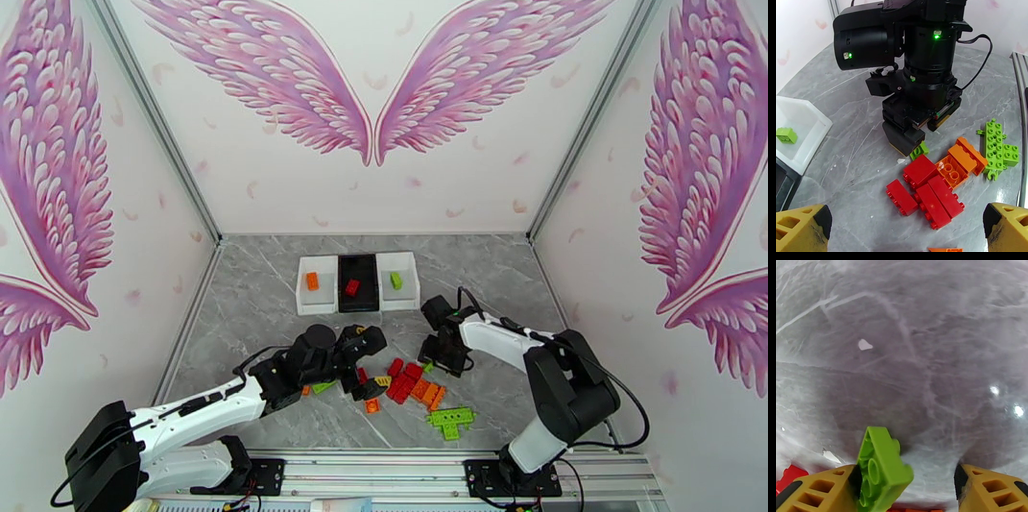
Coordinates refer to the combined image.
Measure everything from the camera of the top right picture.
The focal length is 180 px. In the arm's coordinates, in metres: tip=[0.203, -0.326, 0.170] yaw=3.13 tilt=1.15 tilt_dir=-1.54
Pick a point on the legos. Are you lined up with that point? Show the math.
Legos: at (930, 193)
Going straight down, the gripper lands at: (918, 234)
Offset right in the picture: about 0.017 m
Offset up in the picture: about 0.053 m
Picture right, in the arm's axes = (cos(yaw), sin(yaw)) = (cos(3.13), sin(3.13)) = (-1.000, 0.012)
Picture up, in the arm's axes = (-sin(yaw), cos(yaw)) = (-0.012, -1.000)
Move = offset right * picture right + offset up * picture up = 0.017 * (-1.000, 0.012) + 0.053 * (-0.012, -1.000) = (-0.018, -0.053) m
New position = tip + move = (0.203, -0.326) + (-0.018, -0.053) = (0.185, -0.379) m
Length of the move = sqrt((-0.018)^2 + (-0.053)^2) = 0.056 m
Lined up (within 0.02 m)? 0.056 >= 0.02, so no
